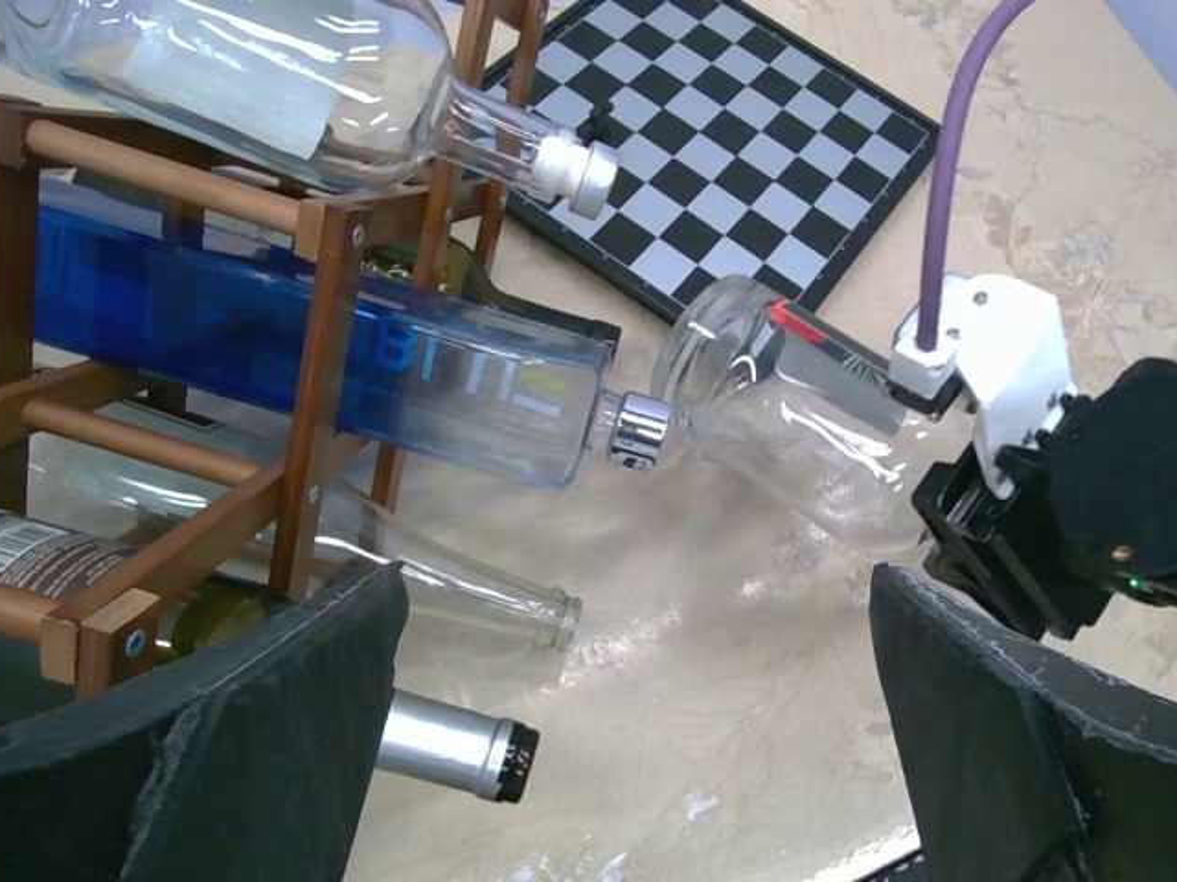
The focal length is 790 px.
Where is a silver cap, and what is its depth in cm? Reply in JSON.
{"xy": [642, 418], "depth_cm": 35.1}
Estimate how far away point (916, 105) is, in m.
0.706
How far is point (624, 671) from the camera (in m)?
0.460
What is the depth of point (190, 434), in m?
0.348
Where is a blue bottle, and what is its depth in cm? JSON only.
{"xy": [475, 390], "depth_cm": 33.7}
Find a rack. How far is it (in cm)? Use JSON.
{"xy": [91, 629], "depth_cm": 20.3}
